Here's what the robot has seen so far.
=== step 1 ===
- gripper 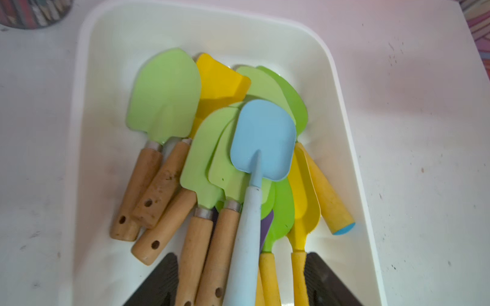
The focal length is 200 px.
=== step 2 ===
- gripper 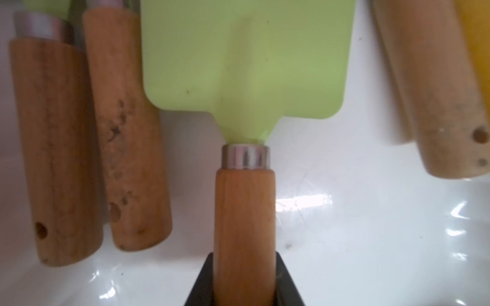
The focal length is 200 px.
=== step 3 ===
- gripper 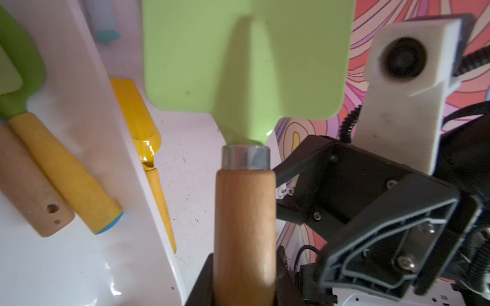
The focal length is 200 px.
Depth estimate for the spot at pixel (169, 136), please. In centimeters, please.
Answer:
28.4
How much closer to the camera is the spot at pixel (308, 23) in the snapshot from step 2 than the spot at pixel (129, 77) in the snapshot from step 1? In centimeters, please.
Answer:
14.4
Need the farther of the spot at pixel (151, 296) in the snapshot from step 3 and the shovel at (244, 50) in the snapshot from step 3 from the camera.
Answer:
spot at pixel (151, 296) in the snapshot from step 3
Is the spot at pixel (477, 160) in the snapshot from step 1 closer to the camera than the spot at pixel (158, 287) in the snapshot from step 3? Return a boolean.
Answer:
False
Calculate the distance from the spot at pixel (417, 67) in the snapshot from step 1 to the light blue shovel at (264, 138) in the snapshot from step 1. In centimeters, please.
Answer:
37.4
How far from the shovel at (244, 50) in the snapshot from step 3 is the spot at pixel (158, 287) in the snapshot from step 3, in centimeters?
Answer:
21.2
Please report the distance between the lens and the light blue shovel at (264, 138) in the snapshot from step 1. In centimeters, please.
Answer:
22.8
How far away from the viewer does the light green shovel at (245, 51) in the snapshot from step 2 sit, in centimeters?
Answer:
7.4
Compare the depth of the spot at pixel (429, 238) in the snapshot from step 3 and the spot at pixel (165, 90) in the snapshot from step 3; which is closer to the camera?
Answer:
spot at pixel (165, 90) in the snapshot from step 3
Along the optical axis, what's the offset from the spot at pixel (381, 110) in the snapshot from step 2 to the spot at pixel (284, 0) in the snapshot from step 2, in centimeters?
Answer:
-2.8
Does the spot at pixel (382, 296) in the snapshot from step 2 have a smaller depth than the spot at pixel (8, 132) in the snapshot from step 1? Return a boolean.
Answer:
True
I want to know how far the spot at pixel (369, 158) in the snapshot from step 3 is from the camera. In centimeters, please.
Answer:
14.2
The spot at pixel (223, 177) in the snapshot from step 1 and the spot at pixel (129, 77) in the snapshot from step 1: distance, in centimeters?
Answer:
14.7
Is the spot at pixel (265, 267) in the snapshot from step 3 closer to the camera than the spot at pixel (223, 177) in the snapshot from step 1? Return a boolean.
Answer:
True
